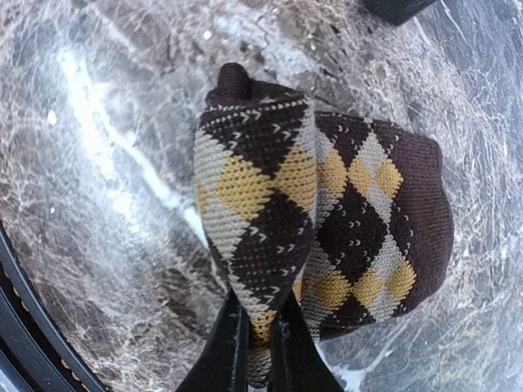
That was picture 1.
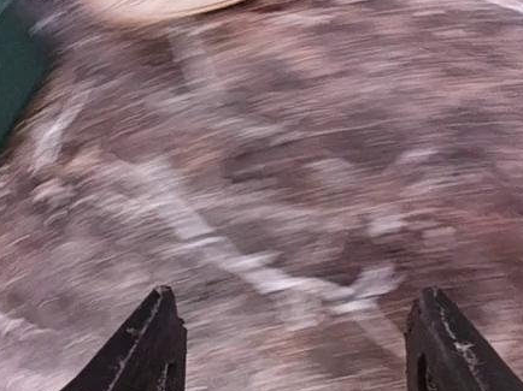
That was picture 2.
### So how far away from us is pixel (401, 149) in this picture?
23.3 centimetres.

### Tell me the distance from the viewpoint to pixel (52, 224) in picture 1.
8.6 centimetres.

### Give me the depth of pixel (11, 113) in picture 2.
27.3 centimetres.

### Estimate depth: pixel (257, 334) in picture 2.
21.7 centimetres.

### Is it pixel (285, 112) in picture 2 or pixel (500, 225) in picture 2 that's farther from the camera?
Pixel (285, 112) in picture 2.

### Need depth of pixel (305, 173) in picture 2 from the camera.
23.8 centimetres.

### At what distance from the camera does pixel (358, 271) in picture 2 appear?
21.8 centimetres.

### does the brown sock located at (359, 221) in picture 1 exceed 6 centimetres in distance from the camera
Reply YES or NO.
YES.

